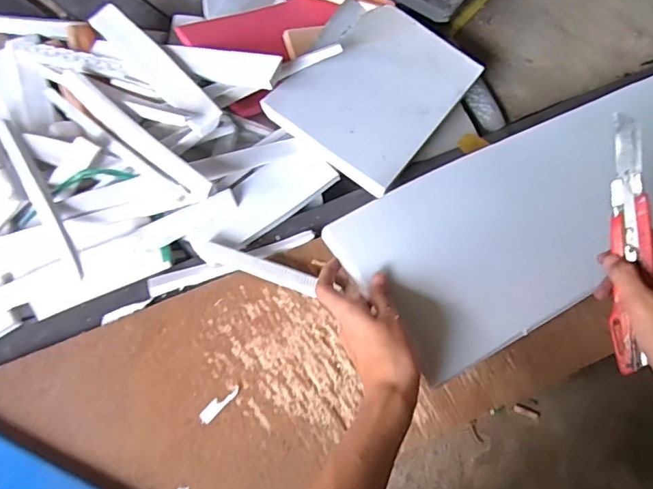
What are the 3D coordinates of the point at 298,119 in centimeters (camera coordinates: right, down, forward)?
(-3.2, -13.8, 56.1)

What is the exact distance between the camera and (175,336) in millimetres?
505

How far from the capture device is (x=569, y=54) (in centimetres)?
71.2

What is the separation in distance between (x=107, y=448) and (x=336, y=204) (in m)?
0.341

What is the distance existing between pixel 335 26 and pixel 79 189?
0.355 m

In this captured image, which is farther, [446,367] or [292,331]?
[292,331]

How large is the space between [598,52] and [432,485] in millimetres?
611

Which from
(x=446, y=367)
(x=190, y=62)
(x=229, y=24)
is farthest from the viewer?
(x=229, y=24)

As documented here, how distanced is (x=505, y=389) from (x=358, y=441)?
0.216 metres

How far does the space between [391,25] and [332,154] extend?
193 millimetres

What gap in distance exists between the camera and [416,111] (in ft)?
1.939

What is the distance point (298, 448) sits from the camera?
0.467 meters

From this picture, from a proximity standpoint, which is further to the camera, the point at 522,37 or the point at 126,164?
the point at 522,37

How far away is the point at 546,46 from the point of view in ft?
2.348

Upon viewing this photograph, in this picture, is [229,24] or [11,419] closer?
[11,419]

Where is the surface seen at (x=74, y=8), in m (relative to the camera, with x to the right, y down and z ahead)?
(-0.369, -0.346, 0.736)

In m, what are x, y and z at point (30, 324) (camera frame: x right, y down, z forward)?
(-0.304, 0.083, 0.515)

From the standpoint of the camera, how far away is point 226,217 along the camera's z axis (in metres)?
0.545

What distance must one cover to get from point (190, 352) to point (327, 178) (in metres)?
0.236

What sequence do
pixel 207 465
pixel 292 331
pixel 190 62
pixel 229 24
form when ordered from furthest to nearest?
pixel 229 24 → pixel 190 62 → pixel 292 331 → pixel 207 465

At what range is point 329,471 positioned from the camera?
30.9 centimetres

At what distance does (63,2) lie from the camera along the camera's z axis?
2.421ft

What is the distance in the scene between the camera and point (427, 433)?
0.472m
